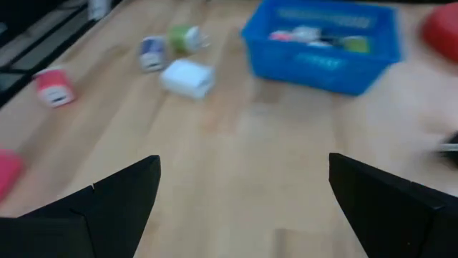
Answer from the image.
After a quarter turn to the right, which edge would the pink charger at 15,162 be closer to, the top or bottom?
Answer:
top
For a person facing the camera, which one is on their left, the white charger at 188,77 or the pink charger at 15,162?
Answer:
the white charger
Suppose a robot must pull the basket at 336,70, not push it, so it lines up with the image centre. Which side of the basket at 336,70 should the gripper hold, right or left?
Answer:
left
